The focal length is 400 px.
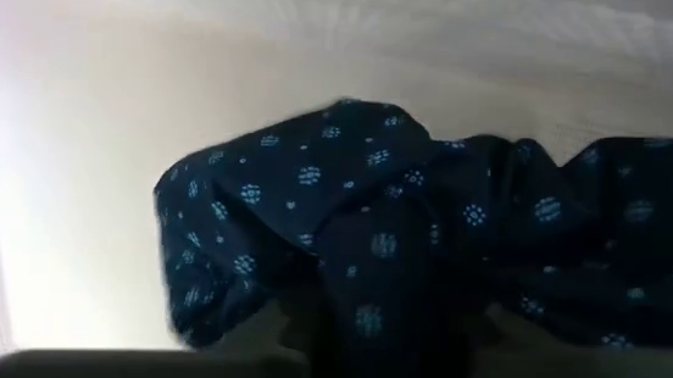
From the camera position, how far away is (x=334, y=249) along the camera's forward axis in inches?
3.47

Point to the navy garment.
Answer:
(383, 329)

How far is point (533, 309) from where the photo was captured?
0.306 ft

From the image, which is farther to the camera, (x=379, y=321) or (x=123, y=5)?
(x=123, y=5)

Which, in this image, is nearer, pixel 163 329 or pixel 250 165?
pixel 250 165

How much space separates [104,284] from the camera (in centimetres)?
26.6

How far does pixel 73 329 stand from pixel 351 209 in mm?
282

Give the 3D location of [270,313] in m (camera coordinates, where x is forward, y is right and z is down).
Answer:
(0.068, -0.012, 0.022)

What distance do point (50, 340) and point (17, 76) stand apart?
0.187 metres

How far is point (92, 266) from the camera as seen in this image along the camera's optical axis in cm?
26.1

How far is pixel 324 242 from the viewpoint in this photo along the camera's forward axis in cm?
9.0

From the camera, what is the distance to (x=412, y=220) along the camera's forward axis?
9.2 cm

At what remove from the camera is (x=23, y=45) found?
21.4 centimetres

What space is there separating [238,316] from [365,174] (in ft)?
0.161

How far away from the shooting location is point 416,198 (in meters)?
0.096

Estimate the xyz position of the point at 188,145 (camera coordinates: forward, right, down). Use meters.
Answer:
(0.230, -0.087, -0.025)

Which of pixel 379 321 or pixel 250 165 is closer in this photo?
pixel 379 321

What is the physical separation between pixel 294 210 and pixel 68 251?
23.7 cm
